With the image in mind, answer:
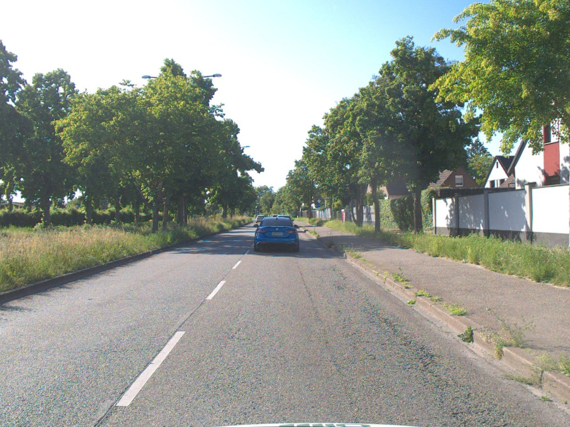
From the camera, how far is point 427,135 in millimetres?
25227

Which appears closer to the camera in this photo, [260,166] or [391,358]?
[391,358]

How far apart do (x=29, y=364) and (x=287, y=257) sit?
15.5 m

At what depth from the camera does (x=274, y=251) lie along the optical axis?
2539 centimetres

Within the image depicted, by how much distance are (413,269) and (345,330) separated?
276 inches

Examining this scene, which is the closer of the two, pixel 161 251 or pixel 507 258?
pixel 507 258

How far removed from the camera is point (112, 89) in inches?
1171

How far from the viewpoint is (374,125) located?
2602cm

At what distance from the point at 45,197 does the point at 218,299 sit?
50.2 m

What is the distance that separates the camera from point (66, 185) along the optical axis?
5427 cm

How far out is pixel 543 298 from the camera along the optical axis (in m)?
9.16

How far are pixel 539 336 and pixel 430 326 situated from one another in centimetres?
178

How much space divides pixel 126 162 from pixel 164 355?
76.0 ft

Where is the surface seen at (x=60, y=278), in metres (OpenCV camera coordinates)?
(-5.31, 1.47, 13.74)

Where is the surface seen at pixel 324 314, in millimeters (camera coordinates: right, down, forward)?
(633, 1545, 9248)

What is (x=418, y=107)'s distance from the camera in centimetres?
2462

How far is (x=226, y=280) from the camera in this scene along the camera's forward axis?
14.1 metres

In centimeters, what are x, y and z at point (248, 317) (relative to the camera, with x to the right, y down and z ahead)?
(-56, 155, 896)

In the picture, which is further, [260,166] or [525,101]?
[260,166]

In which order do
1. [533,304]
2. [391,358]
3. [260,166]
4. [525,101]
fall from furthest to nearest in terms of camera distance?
[260,166]
[525,101]
[533,304]
[391,358]

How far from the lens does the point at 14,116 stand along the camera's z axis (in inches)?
1760

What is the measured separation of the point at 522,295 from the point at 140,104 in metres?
27.6

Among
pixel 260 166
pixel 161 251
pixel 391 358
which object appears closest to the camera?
pixel 391 358
